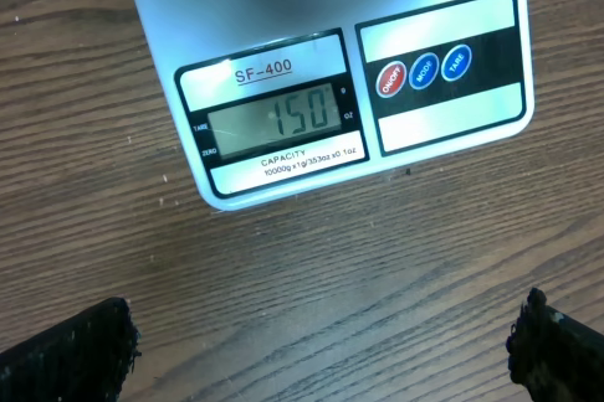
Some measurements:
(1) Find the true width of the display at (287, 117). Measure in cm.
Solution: 1.9cm
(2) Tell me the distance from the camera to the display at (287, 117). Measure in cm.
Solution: 16.6cm
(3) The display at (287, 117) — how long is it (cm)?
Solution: 5.1cm
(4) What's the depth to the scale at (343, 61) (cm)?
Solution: 16.2cm
